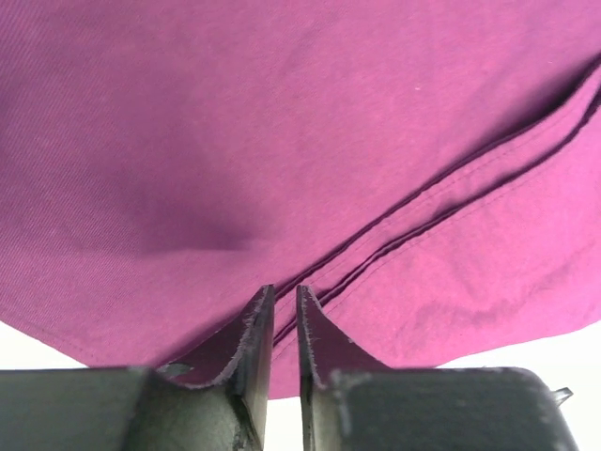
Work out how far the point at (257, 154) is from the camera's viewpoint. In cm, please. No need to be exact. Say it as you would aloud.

Fourteen centimetres

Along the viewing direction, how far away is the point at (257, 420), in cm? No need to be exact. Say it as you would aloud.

Eight centimetres

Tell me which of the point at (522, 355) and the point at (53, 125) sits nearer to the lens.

The point at (53, 125)

